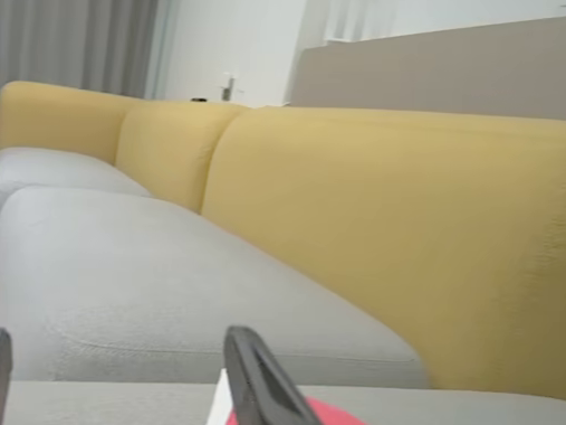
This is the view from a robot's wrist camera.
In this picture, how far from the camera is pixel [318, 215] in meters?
1.20
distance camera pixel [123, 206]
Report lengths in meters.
1.33
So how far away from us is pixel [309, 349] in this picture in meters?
0.72
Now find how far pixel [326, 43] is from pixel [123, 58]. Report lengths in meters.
1.94
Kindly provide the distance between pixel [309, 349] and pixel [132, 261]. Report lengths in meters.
0.30
